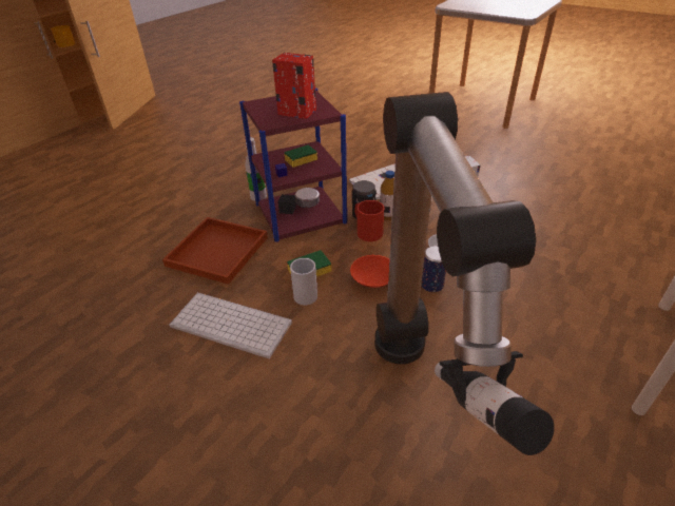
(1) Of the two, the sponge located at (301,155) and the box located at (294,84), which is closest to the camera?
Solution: box
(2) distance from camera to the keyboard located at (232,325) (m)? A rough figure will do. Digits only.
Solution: 1.3
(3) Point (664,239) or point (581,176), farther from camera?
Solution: point (581,176)
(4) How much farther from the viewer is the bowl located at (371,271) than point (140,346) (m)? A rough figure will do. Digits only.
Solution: 0.2
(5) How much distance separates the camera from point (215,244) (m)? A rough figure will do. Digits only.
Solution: 1.5
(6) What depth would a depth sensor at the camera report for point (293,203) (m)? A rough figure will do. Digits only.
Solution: 1.6
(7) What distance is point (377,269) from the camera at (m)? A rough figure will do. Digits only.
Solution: 1.4
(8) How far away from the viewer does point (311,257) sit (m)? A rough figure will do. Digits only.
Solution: 1.4
